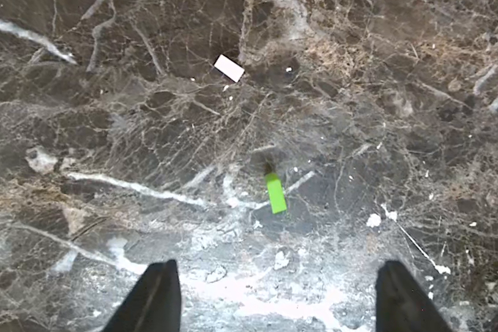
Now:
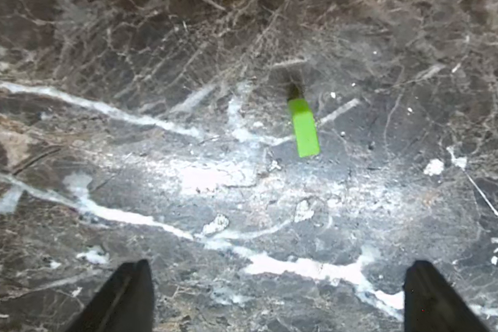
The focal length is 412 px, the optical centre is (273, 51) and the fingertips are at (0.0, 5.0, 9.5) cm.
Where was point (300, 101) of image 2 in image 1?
[273, 175]
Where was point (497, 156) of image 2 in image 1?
[419, 209]
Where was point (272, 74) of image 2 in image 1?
[253, 157]
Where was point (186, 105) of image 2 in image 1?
[194, 182]
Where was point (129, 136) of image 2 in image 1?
[154, 207]
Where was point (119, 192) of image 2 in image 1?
[146, 251]
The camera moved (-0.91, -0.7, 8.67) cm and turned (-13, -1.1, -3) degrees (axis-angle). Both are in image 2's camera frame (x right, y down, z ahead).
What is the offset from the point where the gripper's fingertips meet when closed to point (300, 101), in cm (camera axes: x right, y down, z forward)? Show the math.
In image 1: (273, 175)
Lens distortion: small
Corrected for the turn = (273, 175) rotated by (13, 1.1, 3) degrees = (277, 78)
Parallax in x = 277 - 300 = -23 px
Pixels from centre = 277 - 273 = 4 px
Depth = (focal length * move right - pixels from centre * move ahead) / parallax = (412 * (-0.91) - 4 * 8.67) / (-23) = (-374.92 - 34.68) / (-23) = -409.6 / (-23) = 17.8 cm
Right of the camera ~ 1.2 cm
Down from the camera ~ 2.0 cm
From the fingertips = (right, down, depth) - fingertips = (1.2, 2.0, 17.8) - (0.0, 5.0, 9.5) = (1.2, -3.0, 8.3) cm
Would closing now pinch that exact spot? no
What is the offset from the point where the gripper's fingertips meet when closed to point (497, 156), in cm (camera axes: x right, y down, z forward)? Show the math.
In image 1: (419, 209)
Lens distortion: small
Corrected for the turn = (419, 209) rotated by (13, 1.1, 3) degrees = (413, 117)
Parallax in x = 413 - 497 = -84 px
Pixels from centre = 413 - 273 = 140 px
Depth = (focal length * move right - pixels from centre * move ahead) / parallax = (412 * (-0.91) - 140 * 8.67) / (-84) = (-374.92 - 1213.8) / (-84) = -1588.72 / (-84) = 18.9 cm
Right of the camera ~ 10.3 cm
Down from the camera ~ 4.5 cm
From the fingertips = (right, down, depth) - fingertips = (10.3, 4.5, 18.9) - (0.0, 5.0, 9.5) = (10.3, -0.5, 9.4) cm
Would closing now pinch that exact spot? no
